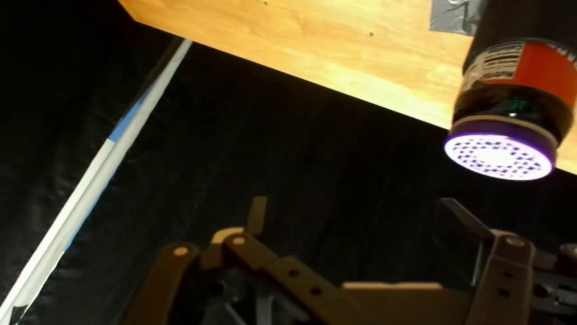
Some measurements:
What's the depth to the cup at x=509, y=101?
~20.9 cm.
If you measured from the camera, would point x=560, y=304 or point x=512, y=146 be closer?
Point x=560, y=304.
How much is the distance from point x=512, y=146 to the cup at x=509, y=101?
~2.8 cm.
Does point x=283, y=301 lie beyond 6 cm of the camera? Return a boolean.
True
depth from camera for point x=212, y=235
~73.2 cm.
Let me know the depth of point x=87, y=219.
~79.5 cm.
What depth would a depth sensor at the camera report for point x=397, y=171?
~72.9 cm.
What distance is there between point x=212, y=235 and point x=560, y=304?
~68.2 cm.
